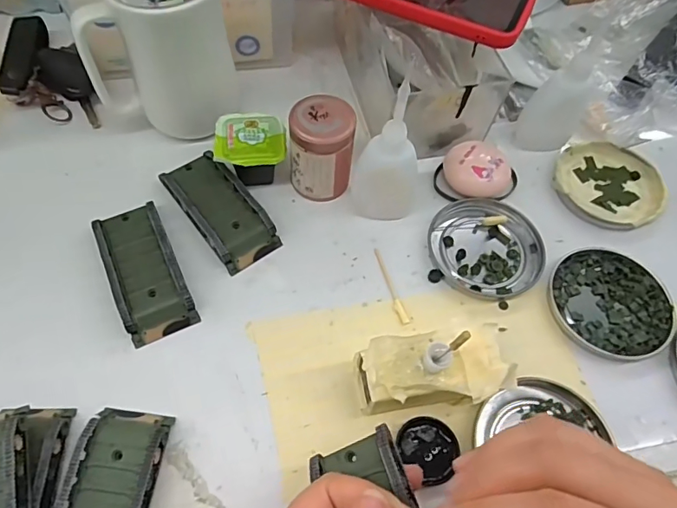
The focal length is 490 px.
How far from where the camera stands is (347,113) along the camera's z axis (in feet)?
1.084

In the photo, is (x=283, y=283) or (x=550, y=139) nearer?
(x=283, y=283)

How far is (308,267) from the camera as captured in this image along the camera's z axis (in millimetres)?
342

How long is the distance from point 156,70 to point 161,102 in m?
0.028

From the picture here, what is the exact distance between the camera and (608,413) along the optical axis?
1.007ft

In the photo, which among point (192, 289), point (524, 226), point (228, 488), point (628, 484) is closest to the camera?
point (628, 484)

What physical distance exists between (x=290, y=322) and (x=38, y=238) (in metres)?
0.189

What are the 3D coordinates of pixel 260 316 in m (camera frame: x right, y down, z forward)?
(-0.052, 0.041, 0.322)

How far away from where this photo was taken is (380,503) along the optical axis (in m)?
0.200

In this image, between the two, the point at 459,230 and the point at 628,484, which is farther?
the point at 459,230

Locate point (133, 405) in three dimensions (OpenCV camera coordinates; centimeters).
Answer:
(-12.2, 9.0, 28.8)

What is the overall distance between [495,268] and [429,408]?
0.111 m

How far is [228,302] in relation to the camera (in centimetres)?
32.5

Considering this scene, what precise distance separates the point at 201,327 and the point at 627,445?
270mm

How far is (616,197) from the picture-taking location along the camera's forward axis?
387 mm

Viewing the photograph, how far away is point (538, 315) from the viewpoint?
1.094 feet

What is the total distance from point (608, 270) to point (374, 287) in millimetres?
166

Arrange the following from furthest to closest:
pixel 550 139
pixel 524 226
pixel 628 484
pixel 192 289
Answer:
pixel 550 139
pixel 524 226
pixel 192 289
pixel 628 484

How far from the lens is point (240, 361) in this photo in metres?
0.306

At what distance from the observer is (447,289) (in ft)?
1.108

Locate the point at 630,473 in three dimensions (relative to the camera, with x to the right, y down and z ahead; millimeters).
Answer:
(102, 77, 176)

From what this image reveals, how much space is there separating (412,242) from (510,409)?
0.127m

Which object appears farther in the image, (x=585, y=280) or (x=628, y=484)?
(x=585, y=280)
